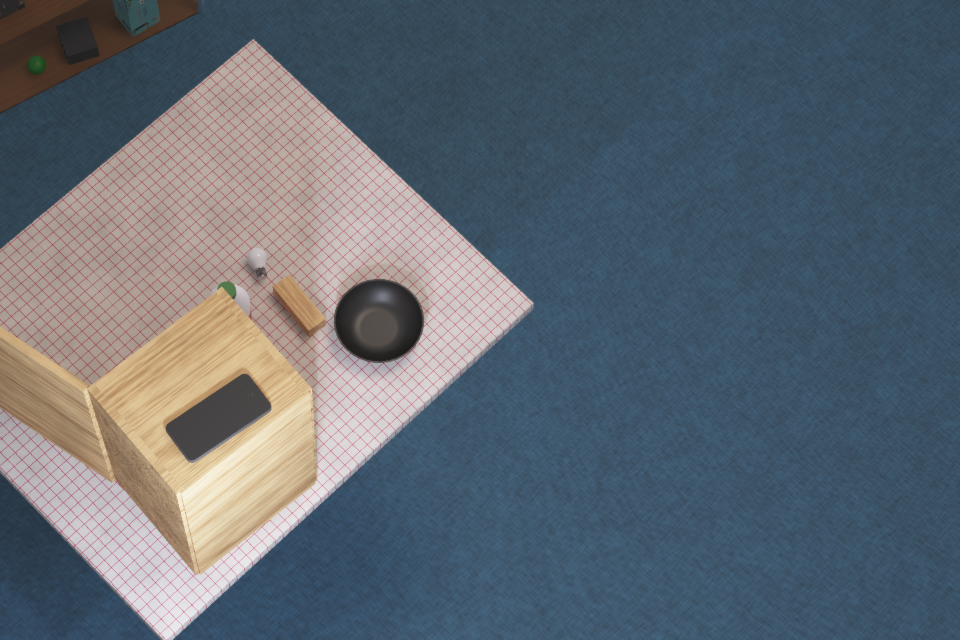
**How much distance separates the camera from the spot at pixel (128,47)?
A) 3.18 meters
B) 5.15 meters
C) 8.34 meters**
B

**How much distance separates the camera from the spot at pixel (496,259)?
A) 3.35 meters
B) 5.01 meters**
B

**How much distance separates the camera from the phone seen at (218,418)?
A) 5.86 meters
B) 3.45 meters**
B

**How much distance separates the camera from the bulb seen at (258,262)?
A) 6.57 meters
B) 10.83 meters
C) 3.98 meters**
C

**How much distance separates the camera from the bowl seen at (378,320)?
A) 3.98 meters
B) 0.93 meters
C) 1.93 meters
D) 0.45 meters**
A

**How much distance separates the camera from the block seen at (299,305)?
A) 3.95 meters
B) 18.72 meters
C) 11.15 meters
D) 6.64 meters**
A

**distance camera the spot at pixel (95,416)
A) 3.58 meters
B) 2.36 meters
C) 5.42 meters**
A

